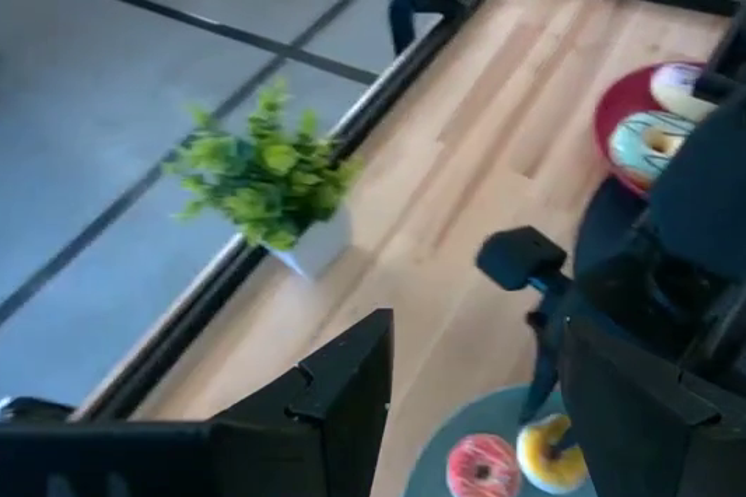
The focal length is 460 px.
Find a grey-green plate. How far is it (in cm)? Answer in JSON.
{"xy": [489, 415], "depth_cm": 32.8}
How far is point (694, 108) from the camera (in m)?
0.427
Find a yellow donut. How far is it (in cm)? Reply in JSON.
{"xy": [557, 475], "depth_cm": 29.2}
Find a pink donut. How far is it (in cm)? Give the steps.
Location: (483, 468)
Edge pixels: (447, 469), (517, 469)
Span in the image = 517 - 447 = 70 px
Physical span ≈ 4.7 cm
Depth = focal length × physical span / span in the image = 460 × 4.7 / 70 = 30.9 cm
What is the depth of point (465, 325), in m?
0.378
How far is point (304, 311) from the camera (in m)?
0.400
